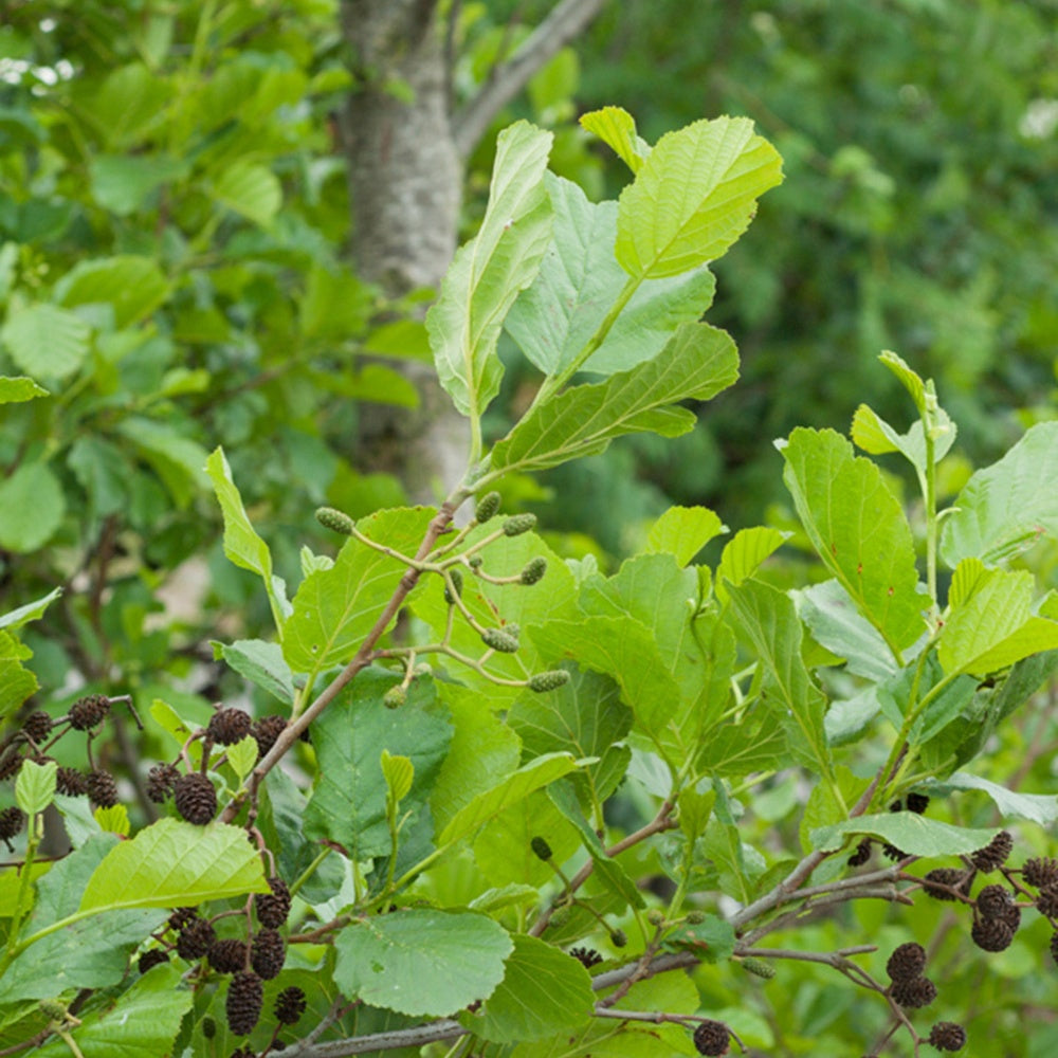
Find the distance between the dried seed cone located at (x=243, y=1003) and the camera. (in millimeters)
480 mm
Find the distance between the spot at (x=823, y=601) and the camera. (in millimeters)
591 mm
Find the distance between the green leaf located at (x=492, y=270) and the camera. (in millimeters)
519 mm
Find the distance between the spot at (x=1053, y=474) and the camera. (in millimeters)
573 mm
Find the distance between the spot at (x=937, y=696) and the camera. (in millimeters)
539 mm
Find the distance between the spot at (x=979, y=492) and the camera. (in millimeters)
579 mm
